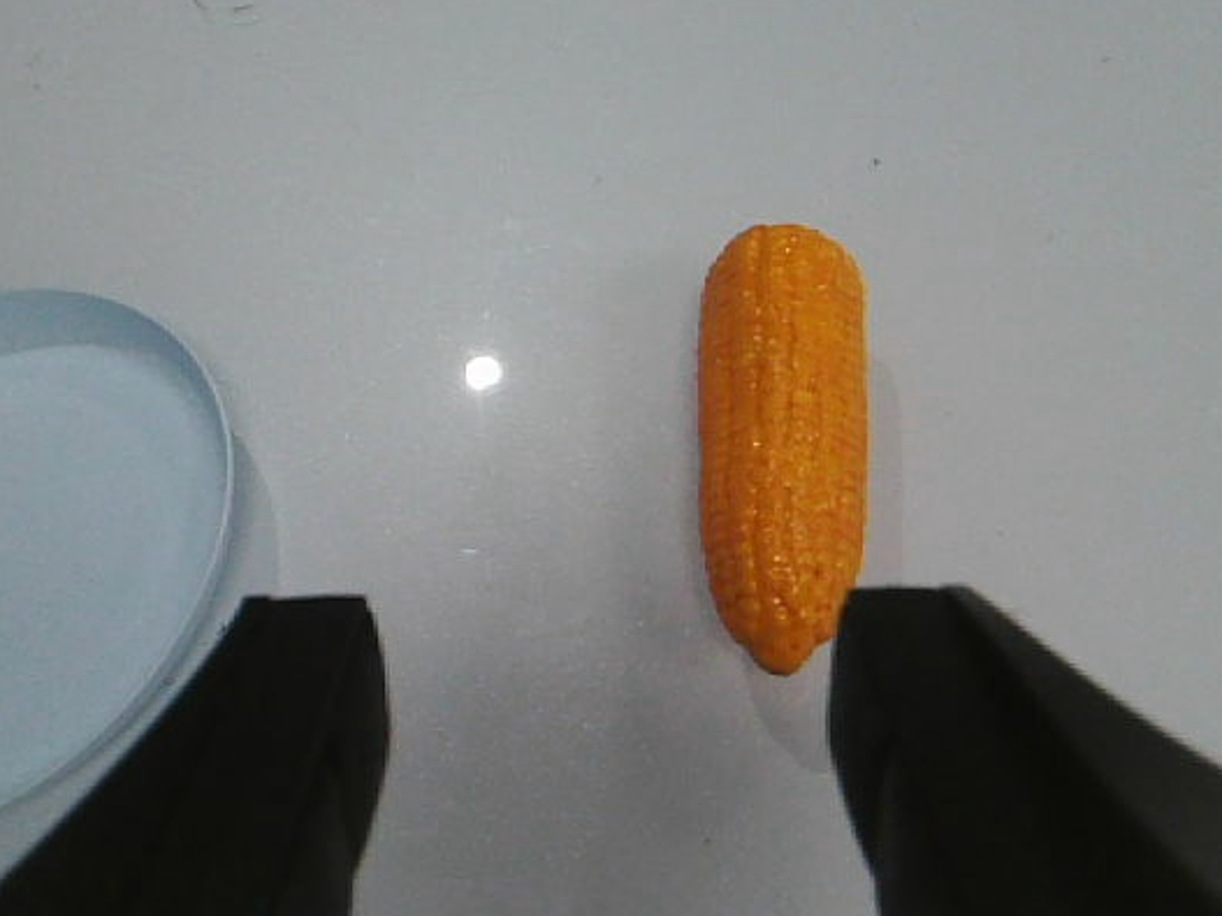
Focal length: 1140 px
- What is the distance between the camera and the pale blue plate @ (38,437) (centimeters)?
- Around 39.4cm.
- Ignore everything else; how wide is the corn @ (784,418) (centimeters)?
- Best guess: 4.5cm.
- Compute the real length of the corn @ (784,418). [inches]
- That's around 5.1in.
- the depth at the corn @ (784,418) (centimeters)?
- Roughly 31.3cm from the viewpoint.
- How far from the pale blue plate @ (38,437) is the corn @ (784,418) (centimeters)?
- Around 25.5cm, point to point.
